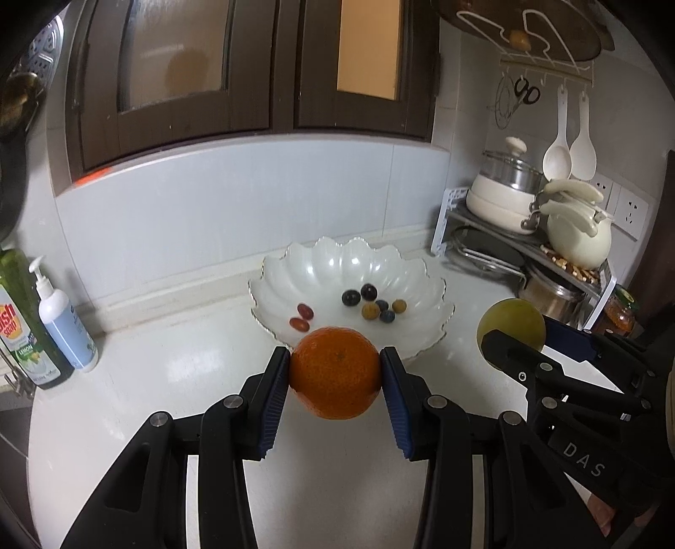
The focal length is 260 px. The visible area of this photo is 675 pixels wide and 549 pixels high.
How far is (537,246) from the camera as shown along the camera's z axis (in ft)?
1.30

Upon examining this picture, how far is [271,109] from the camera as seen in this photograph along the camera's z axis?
360 mm

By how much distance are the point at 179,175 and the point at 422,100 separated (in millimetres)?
542

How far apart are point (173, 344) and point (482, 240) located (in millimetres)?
719

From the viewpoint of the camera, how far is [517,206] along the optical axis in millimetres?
392

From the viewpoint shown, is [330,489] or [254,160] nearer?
[330,489]

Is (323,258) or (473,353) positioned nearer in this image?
(473,353)

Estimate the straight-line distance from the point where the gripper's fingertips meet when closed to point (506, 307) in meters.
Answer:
0.11

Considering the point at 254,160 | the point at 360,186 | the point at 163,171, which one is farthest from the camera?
the point at 360,186

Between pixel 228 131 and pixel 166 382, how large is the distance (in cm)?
39.2

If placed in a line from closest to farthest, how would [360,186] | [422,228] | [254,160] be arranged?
[254,160] → [360,186] → [422,228]

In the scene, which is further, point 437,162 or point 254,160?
point 437,162

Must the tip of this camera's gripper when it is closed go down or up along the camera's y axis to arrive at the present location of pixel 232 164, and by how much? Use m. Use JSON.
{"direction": "up", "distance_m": 0.211}

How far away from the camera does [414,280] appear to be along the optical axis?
41.9 centimetres

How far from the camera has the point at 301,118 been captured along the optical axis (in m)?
0.39

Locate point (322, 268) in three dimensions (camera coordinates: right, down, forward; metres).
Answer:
(-0.023, -0.032, 0.457)

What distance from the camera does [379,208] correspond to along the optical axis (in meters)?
0.51

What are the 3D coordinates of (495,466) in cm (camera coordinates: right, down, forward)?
(4.6, 5.2, 5.1)

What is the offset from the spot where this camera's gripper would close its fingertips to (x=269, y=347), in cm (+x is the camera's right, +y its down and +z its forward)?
(-9.1, 5.0, 21.6)

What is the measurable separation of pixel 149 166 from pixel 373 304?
1.268ft

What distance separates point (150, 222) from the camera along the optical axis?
30.3cm

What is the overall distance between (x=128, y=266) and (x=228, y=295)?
0.19 meters

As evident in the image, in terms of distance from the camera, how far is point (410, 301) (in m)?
0.41

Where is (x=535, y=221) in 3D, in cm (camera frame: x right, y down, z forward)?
(40.8, -13.2, 40.0)

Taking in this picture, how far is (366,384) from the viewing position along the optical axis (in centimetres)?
10.4

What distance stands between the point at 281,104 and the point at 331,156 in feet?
0.44

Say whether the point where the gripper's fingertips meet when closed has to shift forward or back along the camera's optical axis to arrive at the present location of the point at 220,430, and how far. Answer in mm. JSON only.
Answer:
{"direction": "back", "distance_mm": 70}
